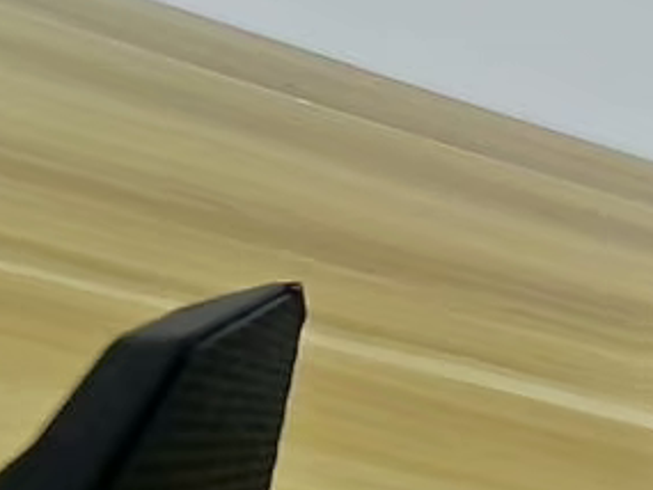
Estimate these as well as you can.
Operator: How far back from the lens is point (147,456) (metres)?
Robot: I'd say 0.067 m.
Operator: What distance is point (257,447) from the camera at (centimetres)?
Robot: It's 9.2 cm away.
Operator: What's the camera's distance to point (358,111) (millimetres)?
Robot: Looks like 475 mm.
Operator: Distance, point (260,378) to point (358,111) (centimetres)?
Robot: approx 40.0 cm
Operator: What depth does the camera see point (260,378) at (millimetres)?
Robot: Roughly 91 mm.
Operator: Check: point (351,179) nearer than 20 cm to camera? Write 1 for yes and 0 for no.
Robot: 0
